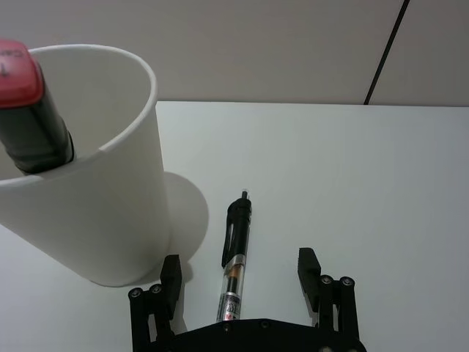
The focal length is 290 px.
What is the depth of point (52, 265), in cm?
18.3
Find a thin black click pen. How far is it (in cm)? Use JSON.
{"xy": [236, 257], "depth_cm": 17.1}
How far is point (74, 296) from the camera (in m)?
0.17
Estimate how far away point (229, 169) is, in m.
0.23
